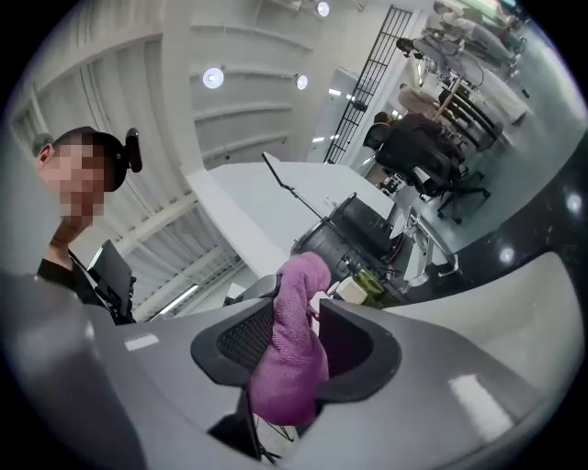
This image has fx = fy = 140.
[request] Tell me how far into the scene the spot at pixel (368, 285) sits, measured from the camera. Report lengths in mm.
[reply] 418 mm
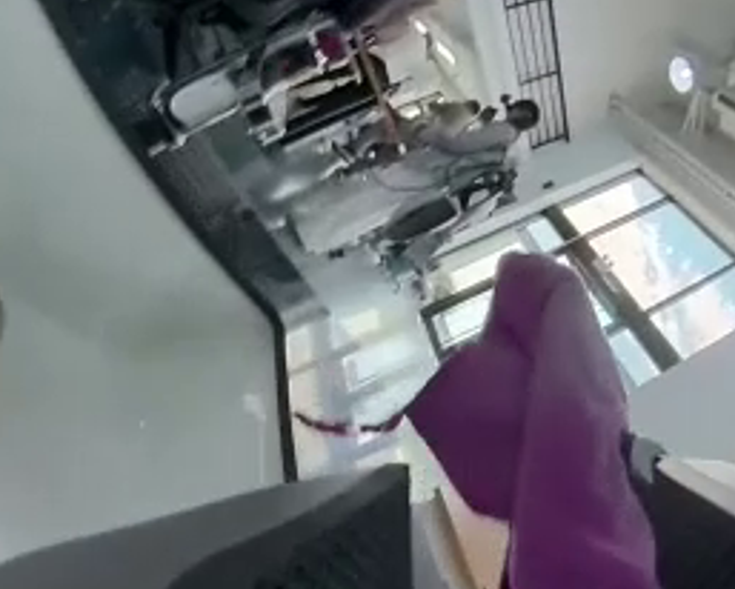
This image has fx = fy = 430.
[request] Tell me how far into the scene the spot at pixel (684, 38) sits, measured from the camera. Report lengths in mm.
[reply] 4387 mm
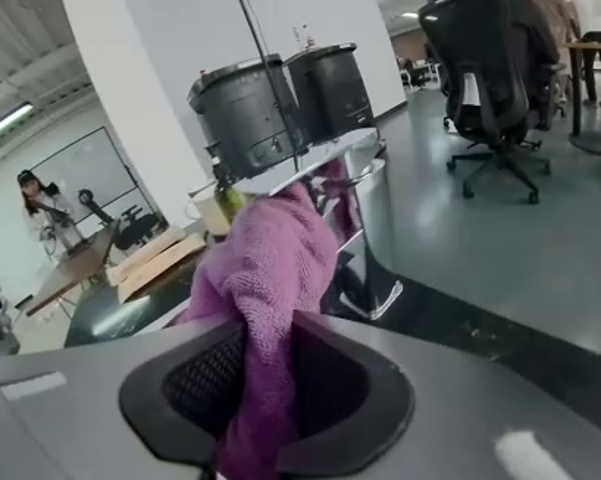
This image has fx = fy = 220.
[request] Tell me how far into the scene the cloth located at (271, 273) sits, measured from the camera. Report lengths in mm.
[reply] 102 mm
